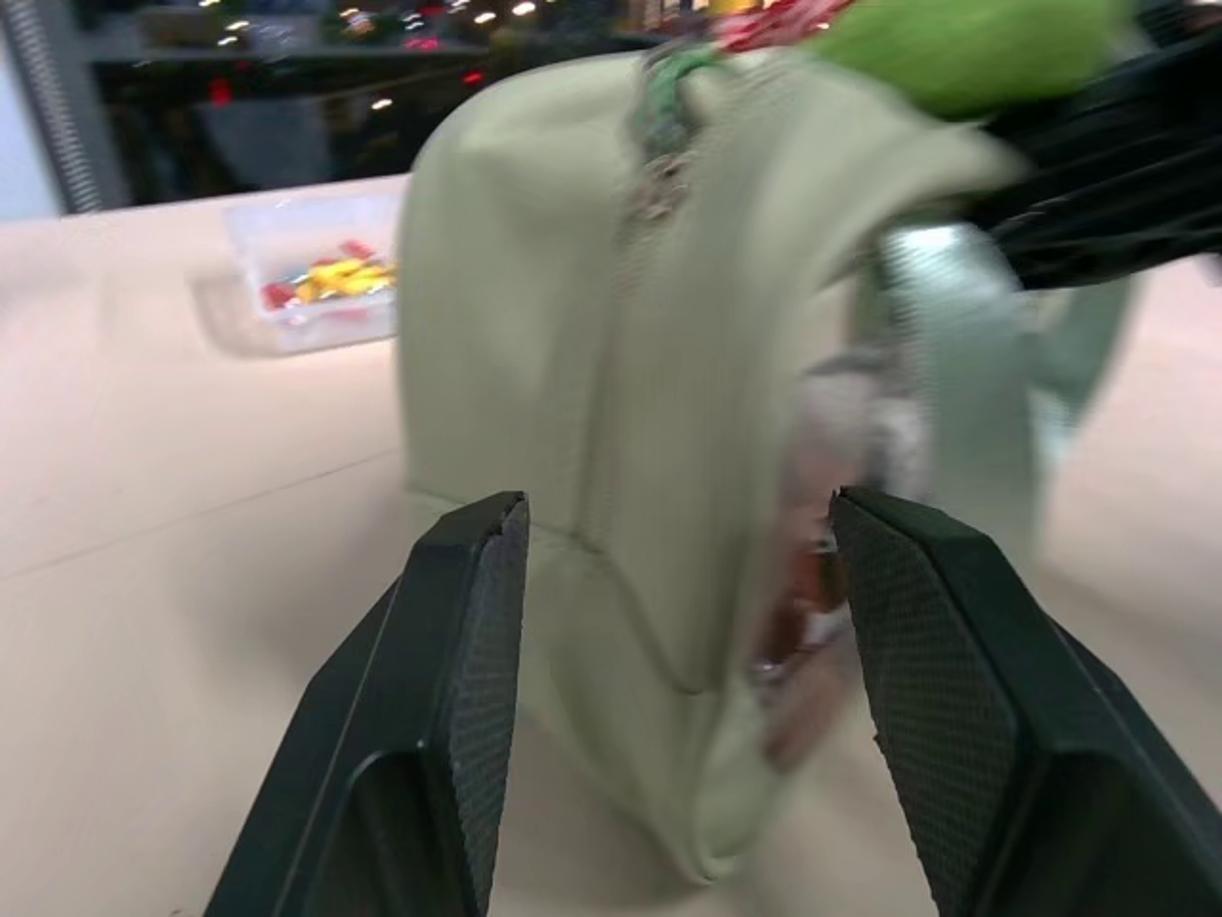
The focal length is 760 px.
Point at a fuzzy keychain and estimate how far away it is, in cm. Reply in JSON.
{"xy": [953, 46], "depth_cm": 11.9}
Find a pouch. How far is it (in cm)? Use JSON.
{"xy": [631, 383], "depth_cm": 11.9}
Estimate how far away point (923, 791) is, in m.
0.074
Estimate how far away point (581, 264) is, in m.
0.130
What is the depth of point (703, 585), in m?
0.113
